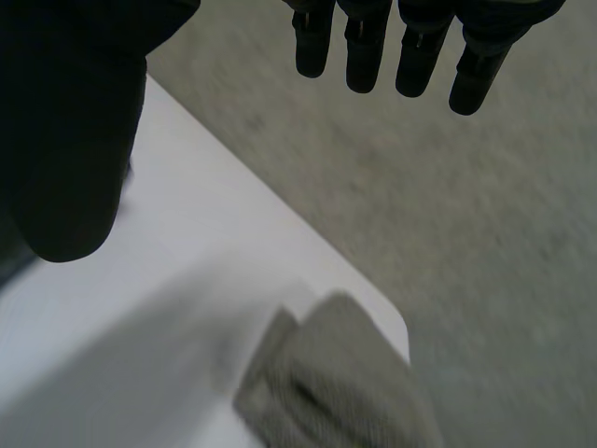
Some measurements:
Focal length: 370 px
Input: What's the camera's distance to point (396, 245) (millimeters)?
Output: 677 mm
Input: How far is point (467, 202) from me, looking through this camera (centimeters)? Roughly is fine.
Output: 62 cm
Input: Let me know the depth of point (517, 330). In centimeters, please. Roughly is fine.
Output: 68 cm
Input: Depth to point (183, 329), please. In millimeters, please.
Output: 308 mm
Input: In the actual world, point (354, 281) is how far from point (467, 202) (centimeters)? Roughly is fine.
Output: 23 cm
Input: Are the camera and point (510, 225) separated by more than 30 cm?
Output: yes
